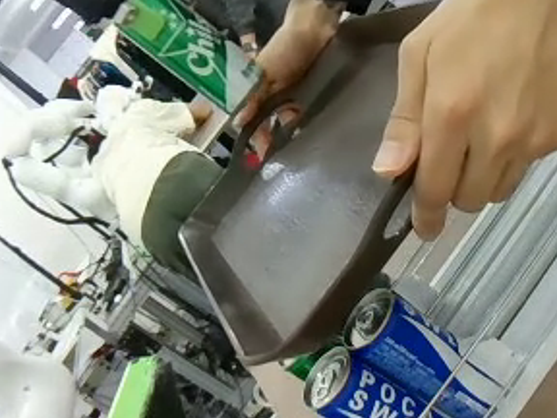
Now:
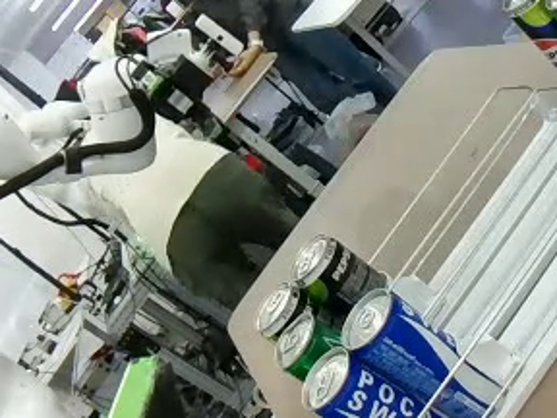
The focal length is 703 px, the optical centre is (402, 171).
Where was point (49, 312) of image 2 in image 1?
[50, 310]
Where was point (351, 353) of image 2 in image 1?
[352, 353]
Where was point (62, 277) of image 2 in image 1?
[63, 276]
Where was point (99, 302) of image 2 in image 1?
[100, 301]
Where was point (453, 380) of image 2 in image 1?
[455, 380]
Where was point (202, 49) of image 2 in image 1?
moved
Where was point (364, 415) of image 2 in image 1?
[365, 414]
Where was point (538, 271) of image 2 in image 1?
[540, 271]
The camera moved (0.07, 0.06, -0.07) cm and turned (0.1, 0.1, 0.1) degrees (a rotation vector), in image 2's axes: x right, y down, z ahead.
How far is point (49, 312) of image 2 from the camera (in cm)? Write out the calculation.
Same point in image 1: (50, 310)
Lens distortion: too large to triangulate
Depth ≈ 276.3 cm
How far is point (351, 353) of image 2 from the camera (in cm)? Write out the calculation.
Same point in image 1: (352, 353)
Lens distortion: small
With the camera's turn undone = (352, 353) rotated by (-0.1, -0.1, -0.1) degrees = (351, 354)
Disparity in y = 354 − 353 = 1 px, too small to triangulate
Depth ≈ 48.8 cm
